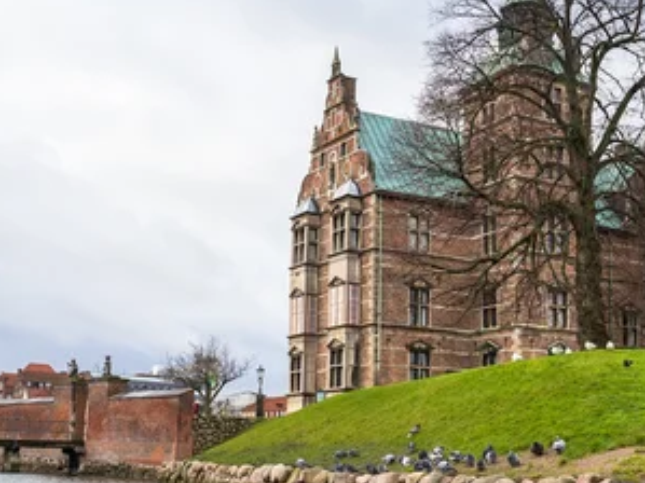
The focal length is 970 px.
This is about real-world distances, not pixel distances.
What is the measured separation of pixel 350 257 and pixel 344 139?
24.5 feet

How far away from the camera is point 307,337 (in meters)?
52.1

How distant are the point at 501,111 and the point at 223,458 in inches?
742

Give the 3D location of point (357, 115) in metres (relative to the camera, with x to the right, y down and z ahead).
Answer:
(1.90, -6.84, 52.73)

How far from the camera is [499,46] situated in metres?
33.9

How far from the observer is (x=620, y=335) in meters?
52.7

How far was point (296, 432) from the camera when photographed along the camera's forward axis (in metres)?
36.0

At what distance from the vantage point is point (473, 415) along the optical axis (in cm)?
2565

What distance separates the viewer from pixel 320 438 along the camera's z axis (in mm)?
32426

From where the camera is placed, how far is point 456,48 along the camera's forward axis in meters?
31.5

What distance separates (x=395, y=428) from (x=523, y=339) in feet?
68.8

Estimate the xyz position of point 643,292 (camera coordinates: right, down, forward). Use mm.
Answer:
(15960, 2511, 47288)

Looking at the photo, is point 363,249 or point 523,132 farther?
point 363,249

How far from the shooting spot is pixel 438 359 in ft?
165

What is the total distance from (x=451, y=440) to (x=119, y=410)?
1461 inches

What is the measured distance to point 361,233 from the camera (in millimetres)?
50626

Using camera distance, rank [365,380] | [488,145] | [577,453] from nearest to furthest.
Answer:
[577,453] < [488,145] < [365,380]

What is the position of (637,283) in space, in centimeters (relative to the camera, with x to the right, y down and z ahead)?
(1621, 216, 4904)

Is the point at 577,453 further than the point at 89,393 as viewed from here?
No

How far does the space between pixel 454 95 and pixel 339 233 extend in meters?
20.4

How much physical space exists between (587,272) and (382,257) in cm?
1946

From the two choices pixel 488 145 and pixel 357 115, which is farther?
pixel 357 115

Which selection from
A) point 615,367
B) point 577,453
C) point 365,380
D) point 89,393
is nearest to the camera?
point 577,453
